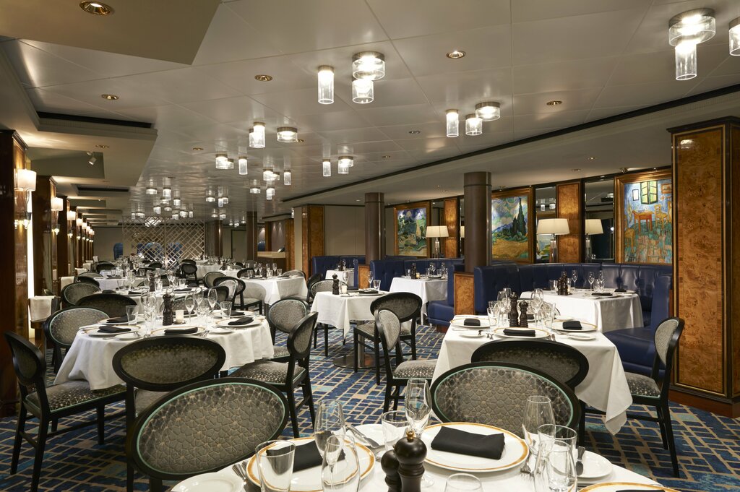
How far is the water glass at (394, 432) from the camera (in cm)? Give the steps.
Endpoints: (391, 410), (391, 449)
Real size: about 9.9 cm
Size in pixels = 449 - 410 = 39 px
Focal length: about 490 px
Distance from the camera = focal length * real size / size in pixels = 490 * 9.9 / 39 = 124.4 cm
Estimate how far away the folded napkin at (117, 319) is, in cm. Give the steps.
Endpoints: (106, 322), (127, 318)
Real size: about 14.2 cm
Size in pixels = sqrt((127 - 106)^2 + (322 - 318)^2) = 21 px
Distance from the camera = focal length * real size / size in pixels = 490 * 14.2 / 21 = 331.3 cm
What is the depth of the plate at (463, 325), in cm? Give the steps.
Endpoints: (450, 322), (490, 324)
Real size: about 25.0 cm
Size in pixels = sqrt((490 - 450)^2 + (324 - 322)^2) = 40 px
Distance from the camera = focal length * real size / size in pixels = 490 * 25.0 / 40 = 306.2 cm
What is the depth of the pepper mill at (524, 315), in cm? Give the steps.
Endpoints: (523, 300), (523, 327)
Real size: about 17.6 cm
Size in pixels = 327 - 300 = 27 px
Distance from the camera = focal length * real size / size in pixels = 490 * 17.6 / 27 = 319.4 cm
